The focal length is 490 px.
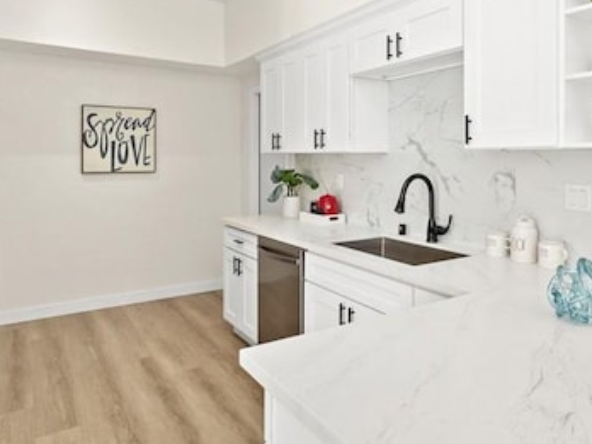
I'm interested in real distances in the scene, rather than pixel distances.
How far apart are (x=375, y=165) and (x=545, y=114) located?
63.6 inches

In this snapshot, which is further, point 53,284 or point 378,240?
point 53,284

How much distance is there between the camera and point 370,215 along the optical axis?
11.1 ft

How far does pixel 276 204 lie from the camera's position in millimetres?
4880

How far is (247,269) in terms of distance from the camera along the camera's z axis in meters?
3.64

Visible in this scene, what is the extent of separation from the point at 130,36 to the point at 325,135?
2.21 meters

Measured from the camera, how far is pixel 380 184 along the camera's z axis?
327 cm

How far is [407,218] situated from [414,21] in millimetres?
1187

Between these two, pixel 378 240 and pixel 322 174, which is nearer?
pixel 378 240

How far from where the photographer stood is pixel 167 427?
9.04 ft

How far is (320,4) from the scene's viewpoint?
10.1 feet

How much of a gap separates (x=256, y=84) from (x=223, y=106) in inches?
17.0

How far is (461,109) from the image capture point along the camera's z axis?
8.20ft

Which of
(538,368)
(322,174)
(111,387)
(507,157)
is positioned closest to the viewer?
(538,368)

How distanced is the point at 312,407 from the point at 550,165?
1709mm

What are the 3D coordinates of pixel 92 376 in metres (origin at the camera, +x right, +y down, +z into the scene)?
(-1.25, 0.96, 3.47)

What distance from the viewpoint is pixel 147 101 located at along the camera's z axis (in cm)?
496

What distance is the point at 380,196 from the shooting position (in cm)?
328

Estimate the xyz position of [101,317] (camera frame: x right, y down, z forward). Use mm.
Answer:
(-1652, 804, 4735)

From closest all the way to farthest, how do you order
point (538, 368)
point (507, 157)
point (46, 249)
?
point (538, 368), point (507, 157), point (46, 249)

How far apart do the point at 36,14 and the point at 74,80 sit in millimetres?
719

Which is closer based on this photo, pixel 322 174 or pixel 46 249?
pixel 322 174

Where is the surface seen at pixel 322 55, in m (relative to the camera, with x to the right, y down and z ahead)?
(0.18, -1.13, 3.25)
